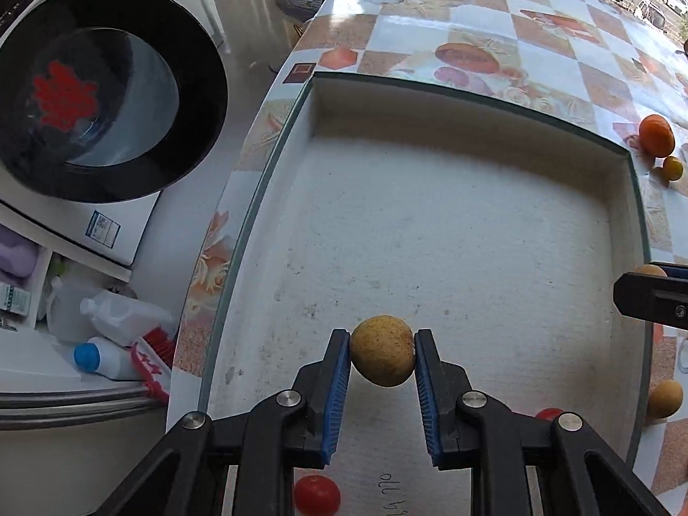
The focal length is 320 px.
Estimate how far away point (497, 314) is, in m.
0.153
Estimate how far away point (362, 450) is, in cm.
13.2
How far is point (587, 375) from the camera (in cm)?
14.3
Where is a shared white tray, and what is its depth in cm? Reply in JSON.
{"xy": [480, 220], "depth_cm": 17.0}
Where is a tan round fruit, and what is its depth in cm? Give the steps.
Position in the image: (380, 341)
Opposite edges: (379, 315), (384, 386)
Size in the image = sqrt((384 - 379)^2 + (386 - 315)^2) = 71 px
Actual size ≈ 2.6 cm
Distance from the camera = focal length * actual size / size in the image = 320 * 2.6 / 71 = 11.7 cm
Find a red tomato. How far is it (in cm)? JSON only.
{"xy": [318, 498], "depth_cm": 10.9}
